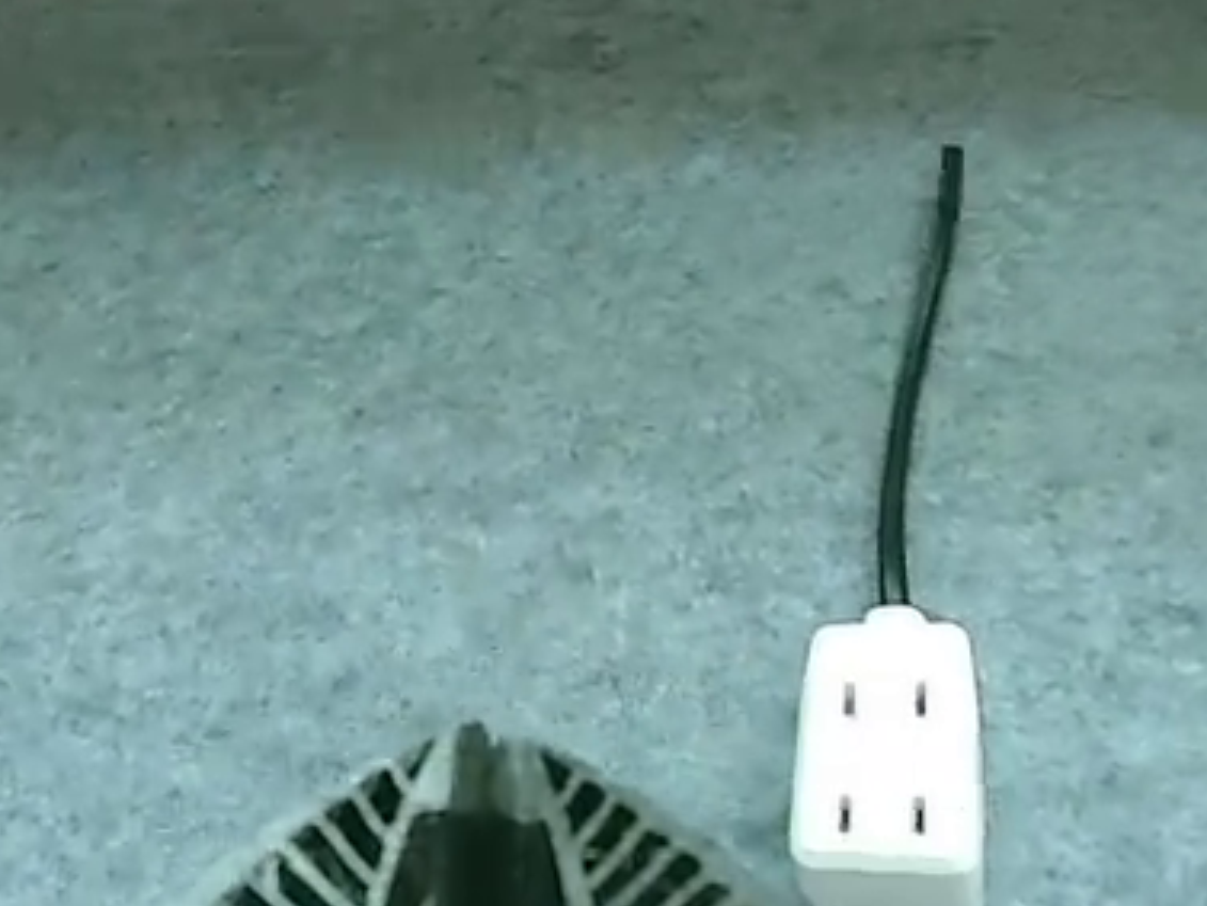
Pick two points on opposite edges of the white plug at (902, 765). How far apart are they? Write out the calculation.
Real size ≈ 3.0 cm
Opposite edges: (795, 765), (981, 765)
Apparent size = 981 - 795 = 186 px
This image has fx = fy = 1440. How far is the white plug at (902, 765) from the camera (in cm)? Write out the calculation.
Distance = focal length * real size / apparent size = 1440 * 3.0 / 186 = 23.2 cm
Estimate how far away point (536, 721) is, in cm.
27.6
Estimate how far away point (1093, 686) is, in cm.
25.6
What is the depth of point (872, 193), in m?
0.348
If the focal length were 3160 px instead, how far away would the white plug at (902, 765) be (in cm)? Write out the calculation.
Distance = focal length * real size / apparent size = 3160 * 3.0 / 186 = 51.0 cm
